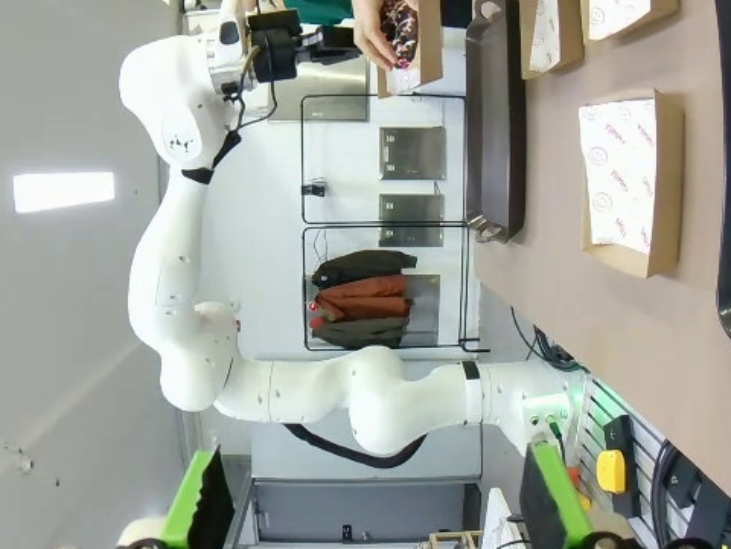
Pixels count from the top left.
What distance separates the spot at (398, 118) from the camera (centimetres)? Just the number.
441.8
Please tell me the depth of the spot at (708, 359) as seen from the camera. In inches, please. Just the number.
13.5
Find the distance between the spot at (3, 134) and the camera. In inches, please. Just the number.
83.0
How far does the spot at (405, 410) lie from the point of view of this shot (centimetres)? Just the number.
90.0
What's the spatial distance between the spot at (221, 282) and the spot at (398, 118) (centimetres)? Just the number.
201.4
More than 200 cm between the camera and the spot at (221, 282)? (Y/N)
Y
